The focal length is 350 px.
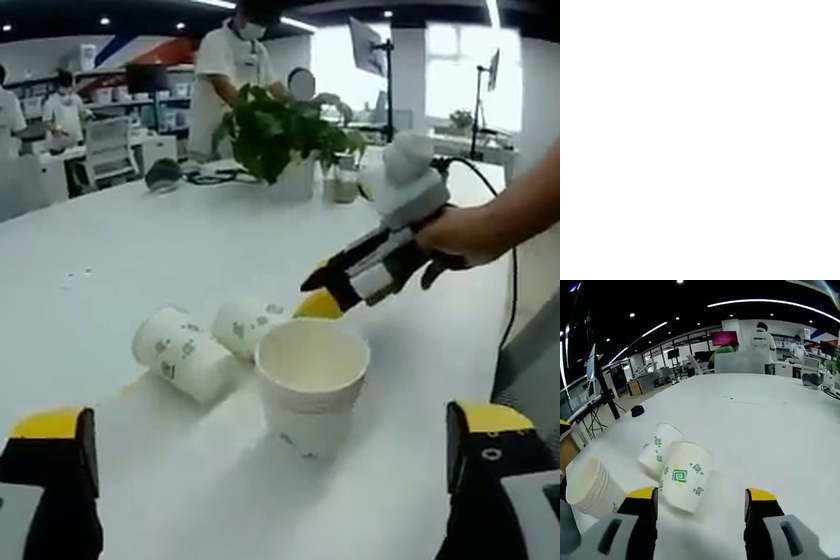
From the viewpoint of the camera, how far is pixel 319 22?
16.186 feet

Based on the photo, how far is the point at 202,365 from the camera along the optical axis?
28.4 cm

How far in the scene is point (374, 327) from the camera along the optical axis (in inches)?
16.30

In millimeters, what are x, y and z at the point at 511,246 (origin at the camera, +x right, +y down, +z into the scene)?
(220, -26, 277)

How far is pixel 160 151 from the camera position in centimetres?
299.6

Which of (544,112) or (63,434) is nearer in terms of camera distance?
(63,434)

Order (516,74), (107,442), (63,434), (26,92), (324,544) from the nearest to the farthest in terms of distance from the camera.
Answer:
1. (63,434)
2. (324,544)
3. (107,442)
4. (26,92)
5. (516,74)

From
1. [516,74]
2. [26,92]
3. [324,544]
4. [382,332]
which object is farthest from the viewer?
[516,74]

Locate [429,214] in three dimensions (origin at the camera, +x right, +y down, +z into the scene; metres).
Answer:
(0.133, -0.056, 0.284)

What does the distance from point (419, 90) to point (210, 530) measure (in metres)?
5.94

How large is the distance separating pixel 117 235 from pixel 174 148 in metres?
2.78

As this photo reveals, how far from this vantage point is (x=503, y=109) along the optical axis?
3.97 m

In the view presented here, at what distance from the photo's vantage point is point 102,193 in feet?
3.48

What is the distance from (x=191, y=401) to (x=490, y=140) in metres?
3.66

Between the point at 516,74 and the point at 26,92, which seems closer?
the point at 26,92

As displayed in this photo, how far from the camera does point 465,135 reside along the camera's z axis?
3370mm

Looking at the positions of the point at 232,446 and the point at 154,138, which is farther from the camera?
the point at 154,138

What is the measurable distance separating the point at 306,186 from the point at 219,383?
714 millimetres

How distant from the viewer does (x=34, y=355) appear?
0.34 meters

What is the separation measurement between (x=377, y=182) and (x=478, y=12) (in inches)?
231.76

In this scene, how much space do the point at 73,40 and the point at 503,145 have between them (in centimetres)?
591.6

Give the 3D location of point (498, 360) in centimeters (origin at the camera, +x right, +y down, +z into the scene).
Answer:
(26.8, 10.5, 36.1)

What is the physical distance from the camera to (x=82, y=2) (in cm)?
297.4
